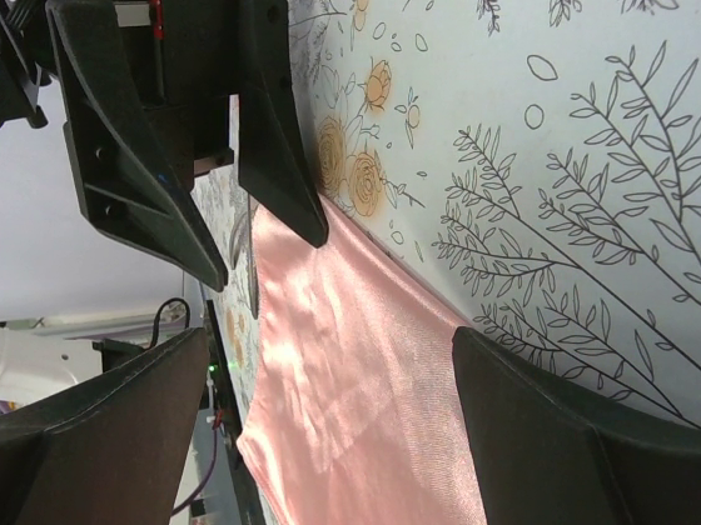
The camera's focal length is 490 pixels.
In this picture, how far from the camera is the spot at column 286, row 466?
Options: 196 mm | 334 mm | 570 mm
334 mm
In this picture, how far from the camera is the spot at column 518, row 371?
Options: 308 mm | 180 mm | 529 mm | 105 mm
105 mm
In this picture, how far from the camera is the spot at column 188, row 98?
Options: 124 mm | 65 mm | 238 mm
238 mm
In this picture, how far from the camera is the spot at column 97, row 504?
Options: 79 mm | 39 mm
79 mm
